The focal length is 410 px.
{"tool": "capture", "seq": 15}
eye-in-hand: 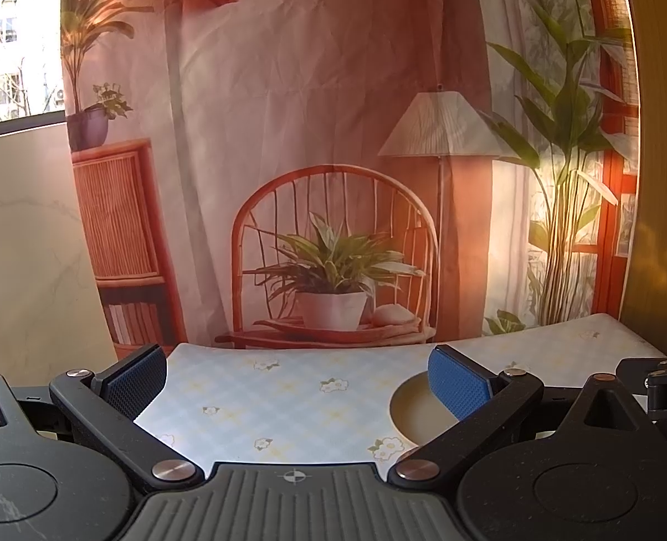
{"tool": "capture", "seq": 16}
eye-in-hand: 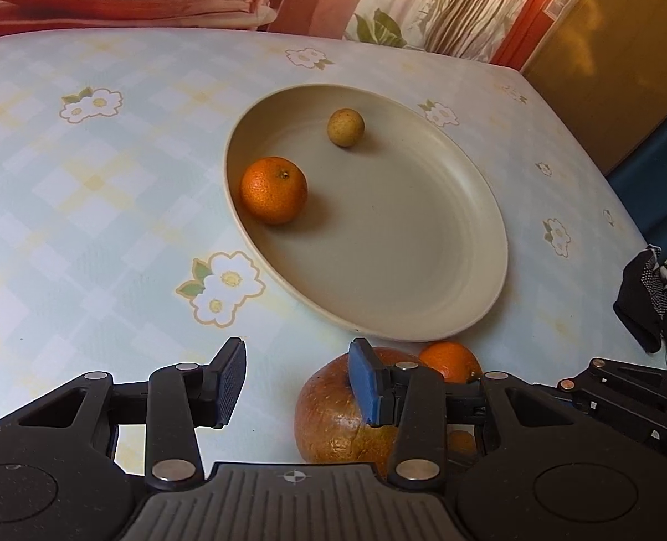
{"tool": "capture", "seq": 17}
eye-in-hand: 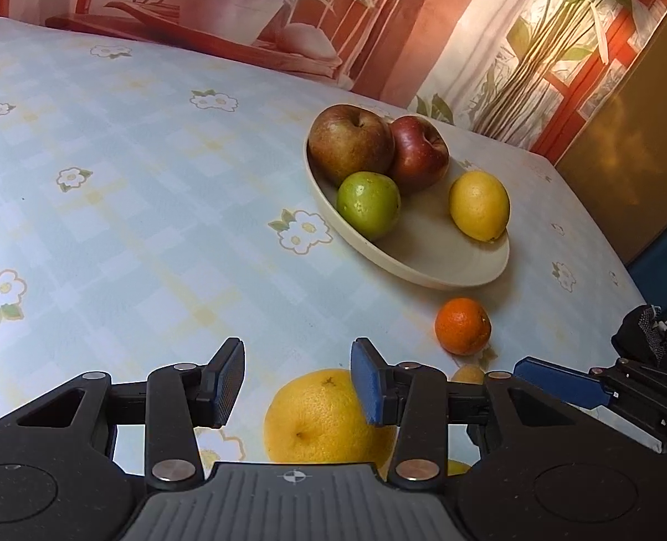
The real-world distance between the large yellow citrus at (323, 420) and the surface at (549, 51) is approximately 71.0 cm.
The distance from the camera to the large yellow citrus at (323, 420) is 14.5 cm.
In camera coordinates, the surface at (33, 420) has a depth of 6.5 cm.
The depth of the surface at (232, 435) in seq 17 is 18.3 cm.
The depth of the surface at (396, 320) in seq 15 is 84.5 cm.
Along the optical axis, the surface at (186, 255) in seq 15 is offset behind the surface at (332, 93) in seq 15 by 11.0 cm.
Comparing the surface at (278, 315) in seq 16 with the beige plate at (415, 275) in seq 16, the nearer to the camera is the surface at (278, 315) in seq 16.
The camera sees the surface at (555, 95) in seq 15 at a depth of 68.7 cm.
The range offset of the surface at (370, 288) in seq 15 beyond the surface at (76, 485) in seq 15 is 77.0 cm.
